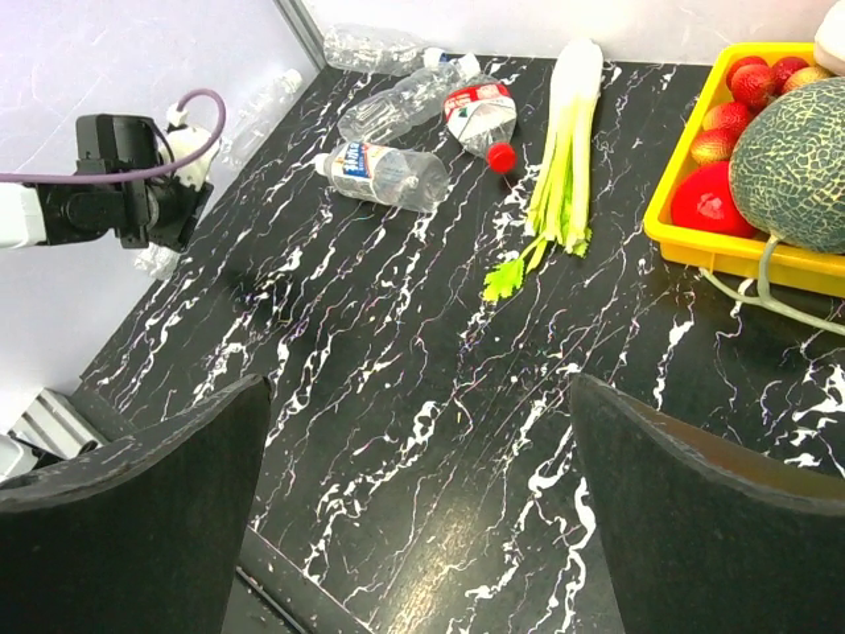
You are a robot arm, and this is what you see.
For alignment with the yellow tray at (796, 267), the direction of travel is right.
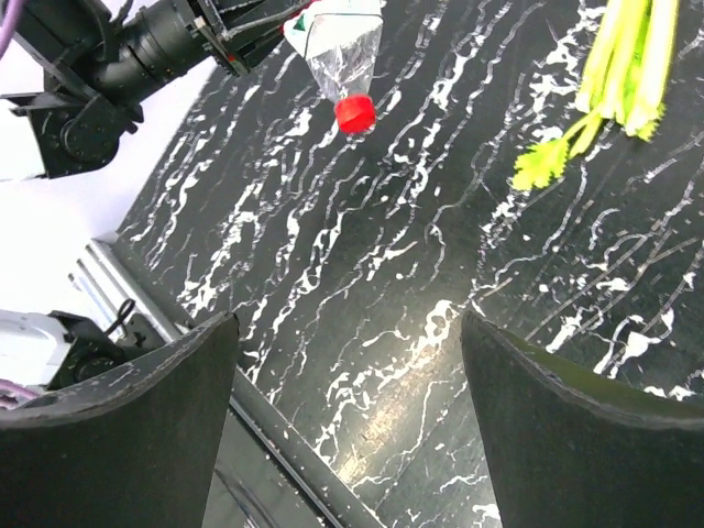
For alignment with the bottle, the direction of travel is left.
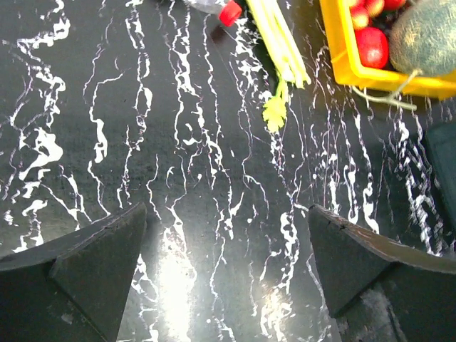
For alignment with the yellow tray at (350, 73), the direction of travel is right.
